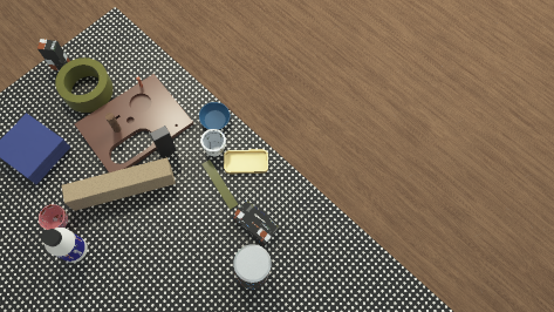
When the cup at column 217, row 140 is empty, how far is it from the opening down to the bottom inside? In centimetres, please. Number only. 4.1
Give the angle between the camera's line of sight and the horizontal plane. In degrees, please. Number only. 68
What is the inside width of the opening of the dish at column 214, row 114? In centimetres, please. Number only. 6.6
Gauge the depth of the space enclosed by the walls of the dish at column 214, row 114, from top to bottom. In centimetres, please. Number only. 2.0
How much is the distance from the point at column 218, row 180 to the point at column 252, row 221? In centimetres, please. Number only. 11.9
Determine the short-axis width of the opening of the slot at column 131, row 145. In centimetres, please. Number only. 5.0
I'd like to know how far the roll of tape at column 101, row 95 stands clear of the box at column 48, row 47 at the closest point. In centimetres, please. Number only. 1.6
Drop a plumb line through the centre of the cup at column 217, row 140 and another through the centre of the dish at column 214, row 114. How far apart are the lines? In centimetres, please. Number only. 6.9
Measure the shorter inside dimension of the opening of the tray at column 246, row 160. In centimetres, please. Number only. 4.4
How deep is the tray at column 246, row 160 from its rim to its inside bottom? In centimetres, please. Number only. 0.9
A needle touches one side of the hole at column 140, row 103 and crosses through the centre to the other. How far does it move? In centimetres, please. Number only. 4.9
